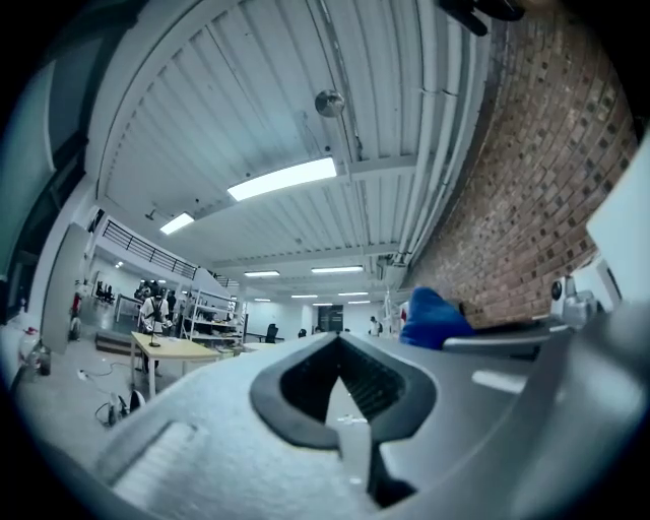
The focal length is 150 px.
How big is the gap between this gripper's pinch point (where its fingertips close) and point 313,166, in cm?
133.4

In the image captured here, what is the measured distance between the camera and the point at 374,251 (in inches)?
119.90

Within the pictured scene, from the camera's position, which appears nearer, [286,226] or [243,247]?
[286,226]

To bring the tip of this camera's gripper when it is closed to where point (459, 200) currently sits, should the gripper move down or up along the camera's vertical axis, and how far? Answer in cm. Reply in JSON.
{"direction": "up", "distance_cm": 61.1}

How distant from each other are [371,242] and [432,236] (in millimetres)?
1213

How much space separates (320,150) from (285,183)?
489mm

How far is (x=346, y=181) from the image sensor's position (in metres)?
1.46

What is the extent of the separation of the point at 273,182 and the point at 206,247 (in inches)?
132.66

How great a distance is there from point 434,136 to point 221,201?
2759 mm

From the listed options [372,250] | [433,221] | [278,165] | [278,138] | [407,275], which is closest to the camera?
[278,138]

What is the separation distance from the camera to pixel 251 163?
141.8 centimetres

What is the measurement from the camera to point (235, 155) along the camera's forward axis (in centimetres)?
131.1

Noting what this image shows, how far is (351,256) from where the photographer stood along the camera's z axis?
10.378ft

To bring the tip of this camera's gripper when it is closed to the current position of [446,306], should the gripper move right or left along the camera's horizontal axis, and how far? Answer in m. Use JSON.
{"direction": "right", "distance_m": 0.110}

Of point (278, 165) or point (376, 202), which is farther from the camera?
point (376, 202)

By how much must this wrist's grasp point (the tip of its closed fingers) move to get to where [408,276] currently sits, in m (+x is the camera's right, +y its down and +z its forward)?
(2.002, 0.443, 3.538)

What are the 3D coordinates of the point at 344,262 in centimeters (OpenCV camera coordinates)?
(36.8, 13.0, 391.4)

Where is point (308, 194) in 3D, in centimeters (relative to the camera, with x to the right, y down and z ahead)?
(-29.5, -83.3, 190.7)

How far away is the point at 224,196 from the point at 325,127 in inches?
65.65

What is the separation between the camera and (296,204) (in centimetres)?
208.2

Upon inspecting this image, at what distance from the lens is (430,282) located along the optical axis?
7.245 ft

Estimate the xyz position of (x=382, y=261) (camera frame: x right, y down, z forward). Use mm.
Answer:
(1227, 95, 3497)

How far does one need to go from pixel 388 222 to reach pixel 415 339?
2.54 m

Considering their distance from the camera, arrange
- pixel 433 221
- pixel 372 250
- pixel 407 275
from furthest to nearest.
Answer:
pixel 407 275, pixel 372 250, pixel 433 221

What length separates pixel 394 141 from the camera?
1.20m

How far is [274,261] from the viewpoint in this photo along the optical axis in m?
3.63
